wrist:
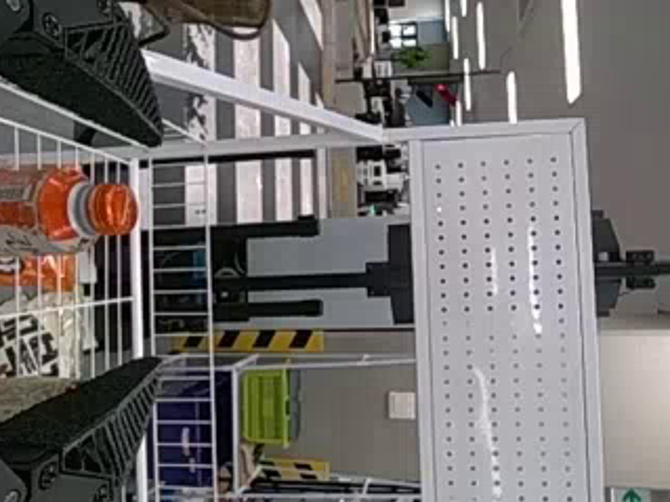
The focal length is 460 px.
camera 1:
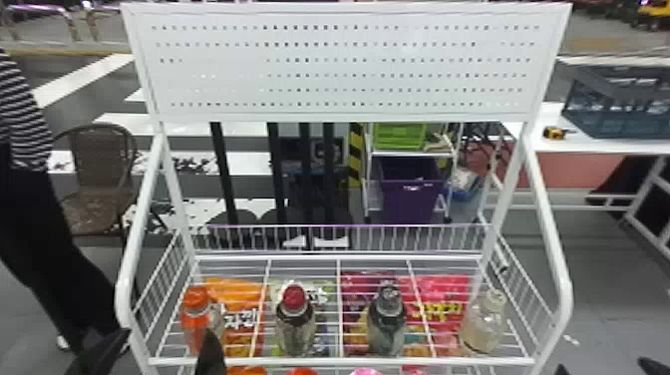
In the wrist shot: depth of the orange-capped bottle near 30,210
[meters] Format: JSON {"result_m": 0.30}
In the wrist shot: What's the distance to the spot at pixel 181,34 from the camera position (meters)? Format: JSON {"result_m": 2.53}
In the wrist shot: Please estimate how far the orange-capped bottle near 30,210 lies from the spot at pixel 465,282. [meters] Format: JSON {"result_m": 0.40}
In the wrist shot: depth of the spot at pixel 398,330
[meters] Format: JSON {"result_m": 2.17}
